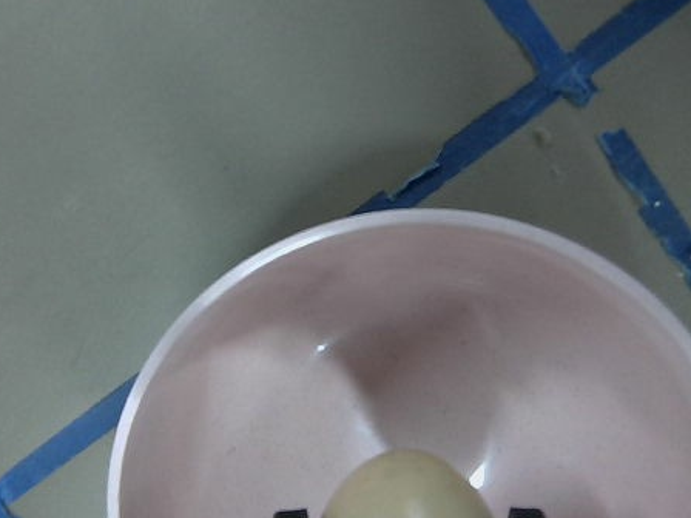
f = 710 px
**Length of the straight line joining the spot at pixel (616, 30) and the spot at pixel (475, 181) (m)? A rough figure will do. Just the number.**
0.06

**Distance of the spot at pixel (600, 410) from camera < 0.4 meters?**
yes

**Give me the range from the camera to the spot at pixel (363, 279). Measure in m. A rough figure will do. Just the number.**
0.21

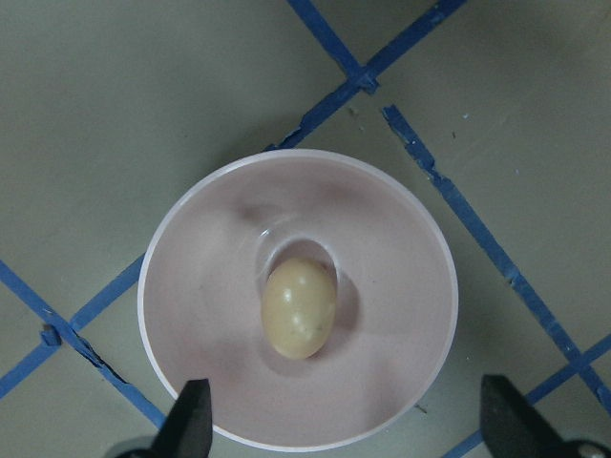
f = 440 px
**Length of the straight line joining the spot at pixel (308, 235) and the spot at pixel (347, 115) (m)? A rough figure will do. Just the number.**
0.07

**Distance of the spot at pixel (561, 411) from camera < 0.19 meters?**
no

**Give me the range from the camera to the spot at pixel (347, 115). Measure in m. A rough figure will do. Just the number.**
0.25

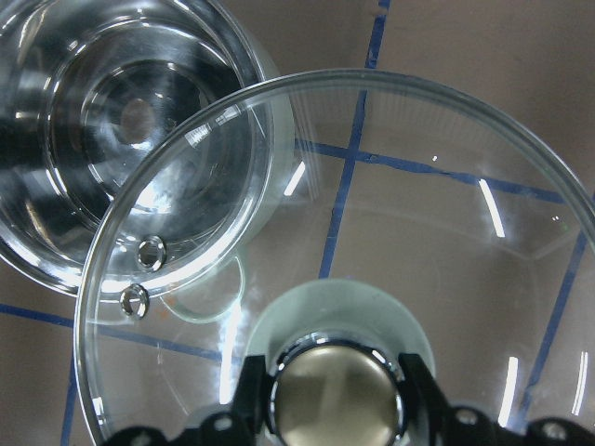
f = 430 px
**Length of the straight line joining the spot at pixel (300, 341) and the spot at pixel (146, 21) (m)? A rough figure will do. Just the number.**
0.31

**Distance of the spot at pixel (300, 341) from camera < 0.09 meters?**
no

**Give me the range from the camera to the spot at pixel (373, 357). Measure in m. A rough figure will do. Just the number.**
0.13

